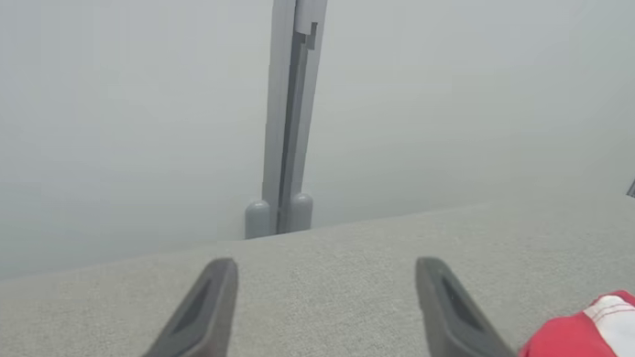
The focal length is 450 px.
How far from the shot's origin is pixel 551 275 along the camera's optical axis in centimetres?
38.7

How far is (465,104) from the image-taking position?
762 millimetres

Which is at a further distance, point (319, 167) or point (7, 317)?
point (319, 167)

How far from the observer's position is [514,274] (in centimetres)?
38.2

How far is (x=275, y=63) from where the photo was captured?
602 mm

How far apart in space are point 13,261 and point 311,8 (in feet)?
1.623

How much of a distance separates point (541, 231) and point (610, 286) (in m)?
0.095

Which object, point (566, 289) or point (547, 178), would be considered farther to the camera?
point (547, 178)

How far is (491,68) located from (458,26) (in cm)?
10.7

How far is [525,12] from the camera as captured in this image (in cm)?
71.9

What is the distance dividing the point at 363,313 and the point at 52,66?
420mm

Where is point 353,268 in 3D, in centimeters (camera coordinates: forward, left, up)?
(36.5, -3.0, -7.5)

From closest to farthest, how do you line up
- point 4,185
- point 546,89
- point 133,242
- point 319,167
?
point 4,185
point 133,242
point 319,167
point 546,89

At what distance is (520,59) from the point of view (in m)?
0.761

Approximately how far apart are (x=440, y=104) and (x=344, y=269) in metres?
0.460

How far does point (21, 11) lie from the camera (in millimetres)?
465

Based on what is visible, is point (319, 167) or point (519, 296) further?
point (319, 167)

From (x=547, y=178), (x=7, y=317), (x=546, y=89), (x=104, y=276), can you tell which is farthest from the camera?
(x=547, y=178)

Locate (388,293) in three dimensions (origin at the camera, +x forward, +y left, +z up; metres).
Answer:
(0.338, -0.056, -0.089)

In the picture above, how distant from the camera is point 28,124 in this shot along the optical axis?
51.0 cm

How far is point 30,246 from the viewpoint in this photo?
0.569 metres

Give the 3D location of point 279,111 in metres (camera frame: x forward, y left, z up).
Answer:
(0.633, 0.051, 0.089)

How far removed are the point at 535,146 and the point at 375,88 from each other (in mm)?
402
